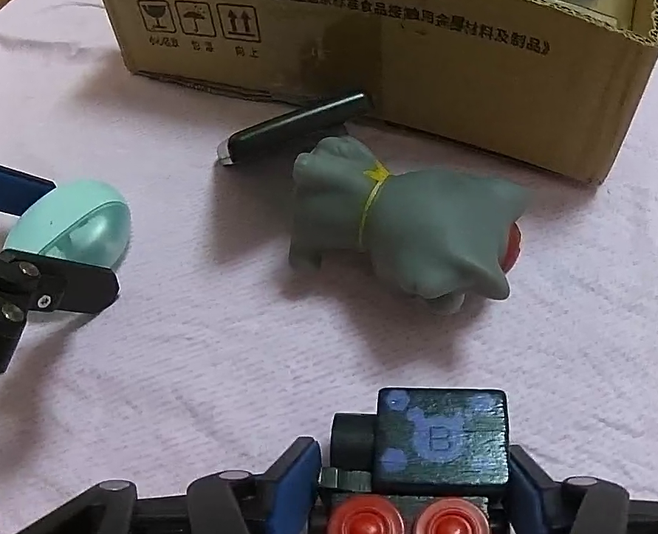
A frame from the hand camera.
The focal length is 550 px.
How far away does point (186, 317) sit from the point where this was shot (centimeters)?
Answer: 19.0 centimeters
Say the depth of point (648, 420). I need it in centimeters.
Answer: 15.3 centimeters
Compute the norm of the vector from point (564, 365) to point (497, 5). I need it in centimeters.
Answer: 12.2 centimeters
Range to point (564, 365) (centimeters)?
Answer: 16.8 centimeters
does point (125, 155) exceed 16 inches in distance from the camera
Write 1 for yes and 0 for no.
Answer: 0
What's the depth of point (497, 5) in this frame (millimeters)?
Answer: 160 millimeters
